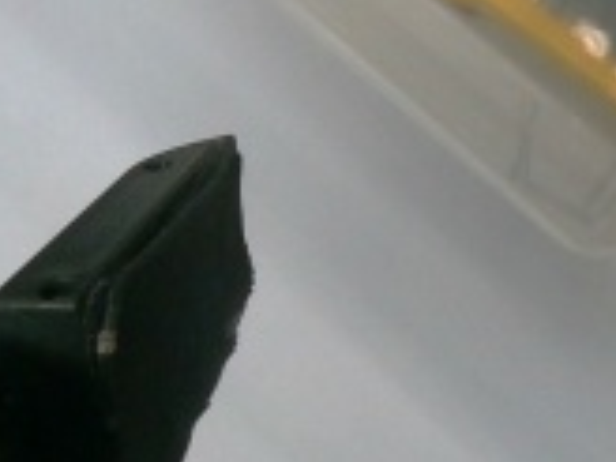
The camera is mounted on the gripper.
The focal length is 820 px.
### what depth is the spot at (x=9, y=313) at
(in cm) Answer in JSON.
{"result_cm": 7.1}

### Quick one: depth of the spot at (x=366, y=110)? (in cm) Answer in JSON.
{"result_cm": 32.5}

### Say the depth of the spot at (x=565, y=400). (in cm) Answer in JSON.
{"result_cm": 29.2}

